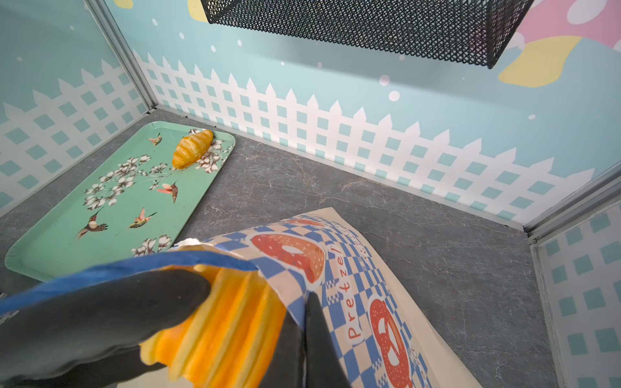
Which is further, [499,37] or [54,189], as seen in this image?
[54,189]

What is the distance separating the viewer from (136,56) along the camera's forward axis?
0.692 metres

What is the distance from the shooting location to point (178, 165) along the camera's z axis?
564 millimetres

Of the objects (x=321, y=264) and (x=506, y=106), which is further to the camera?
(x=506, y=106)

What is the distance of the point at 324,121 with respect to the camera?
0.557 meters

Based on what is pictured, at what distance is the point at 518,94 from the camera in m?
0.360

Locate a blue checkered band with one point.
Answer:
(352,269)

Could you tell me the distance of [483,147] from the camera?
0.439 m

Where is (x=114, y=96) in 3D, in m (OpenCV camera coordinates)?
(-0.614, -0.270, 0.700)

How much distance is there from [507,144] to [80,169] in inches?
39.78

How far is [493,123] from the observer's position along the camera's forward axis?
404 mm

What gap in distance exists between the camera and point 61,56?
56.5cm

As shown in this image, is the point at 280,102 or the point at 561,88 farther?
the point at 280,102

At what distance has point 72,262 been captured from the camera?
0.431 metres

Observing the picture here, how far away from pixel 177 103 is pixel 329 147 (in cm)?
56.6

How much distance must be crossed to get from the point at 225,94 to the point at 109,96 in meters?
0.388

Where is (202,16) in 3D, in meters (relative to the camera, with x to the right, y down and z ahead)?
(-0.240, -0.372, 0.509)

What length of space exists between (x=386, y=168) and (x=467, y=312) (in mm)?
324
